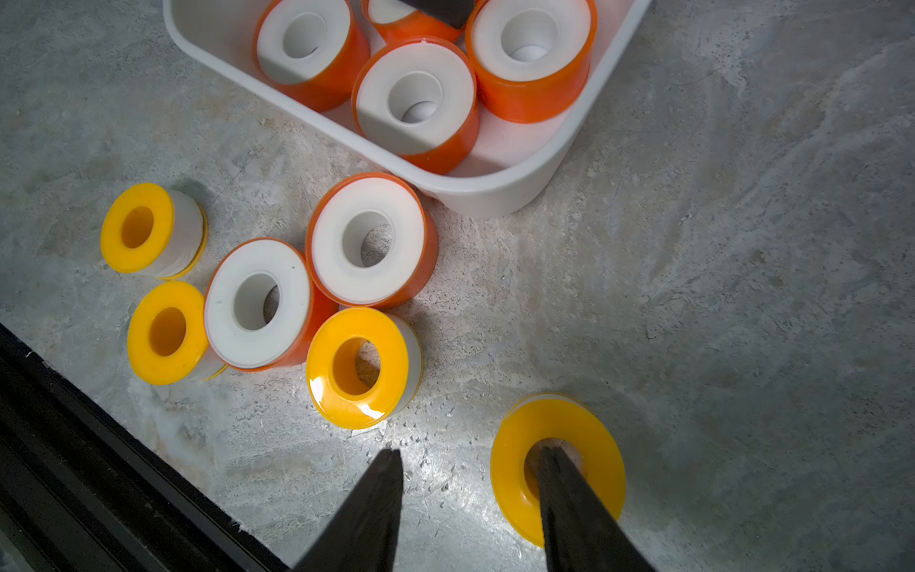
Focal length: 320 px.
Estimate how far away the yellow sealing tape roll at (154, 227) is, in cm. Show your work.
Actual size ≈ 5.4 cm
Opposite edges: (146, 275), (162, 188)
Apparent size = sqrt((162 - 146)^2 + (275 - 188)^2) = 88 px
Depth = focal length * actual size / apparent size = 320 * 5.4 / 88 = 19.6 cm
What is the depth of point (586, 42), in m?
0.16
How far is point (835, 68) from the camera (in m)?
0.17
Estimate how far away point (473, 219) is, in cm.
19.0
